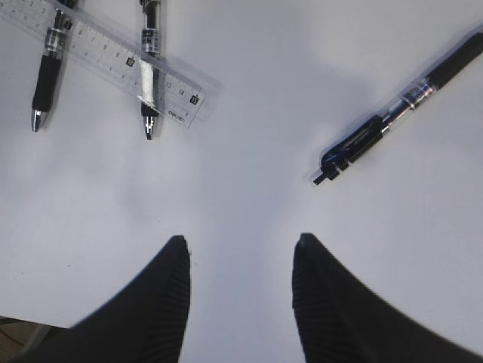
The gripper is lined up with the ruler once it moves 8 cm to the left and 4 cm up.
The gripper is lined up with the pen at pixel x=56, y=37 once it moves 12 cm to the left and 5 cm up.
